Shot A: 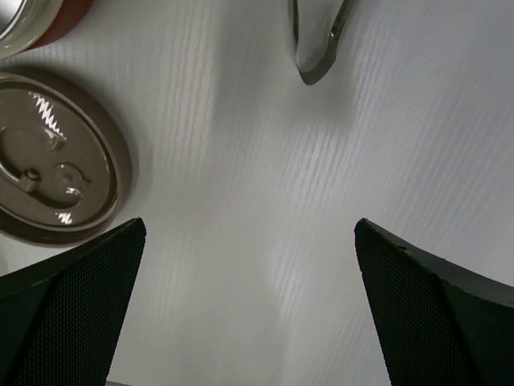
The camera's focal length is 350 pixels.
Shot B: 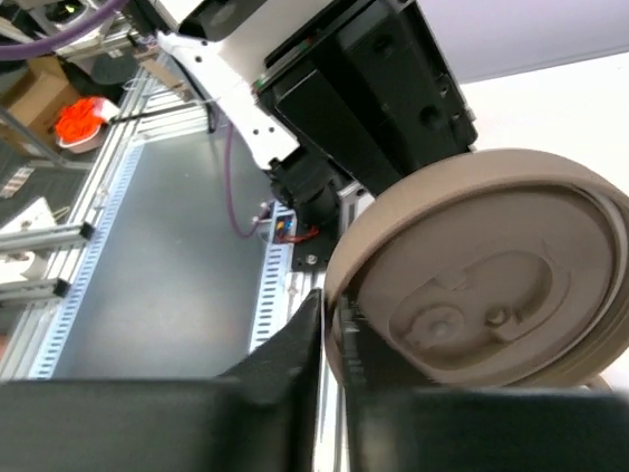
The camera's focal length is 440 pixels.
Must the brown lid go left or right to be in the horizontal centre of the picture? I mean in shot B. left
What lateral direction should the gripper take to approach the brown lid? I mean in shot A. left
